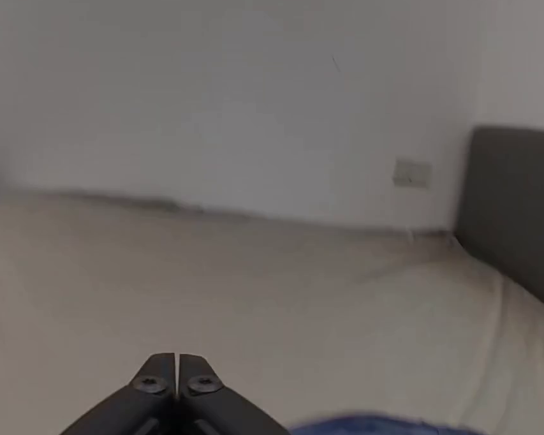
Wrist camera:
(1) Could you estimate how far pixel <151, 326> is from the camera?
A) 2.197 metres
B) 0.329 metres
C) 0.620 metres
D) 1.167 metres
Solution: C
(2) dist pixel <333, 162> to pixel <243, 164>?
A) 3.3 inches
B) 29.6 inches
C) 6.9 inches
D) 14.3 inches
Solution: D
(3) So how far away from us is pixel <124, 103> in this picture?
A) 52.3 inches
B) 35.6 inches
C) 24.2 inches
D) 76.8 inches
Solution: A
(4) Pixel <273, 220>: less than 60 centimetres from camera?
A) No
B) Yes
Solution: A
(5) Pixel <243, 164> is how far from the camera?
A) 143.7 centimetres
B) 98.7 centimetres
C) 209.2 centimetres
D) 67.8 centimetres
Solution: A
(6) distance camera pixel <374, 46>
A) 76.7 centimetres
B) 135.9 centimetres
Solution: B
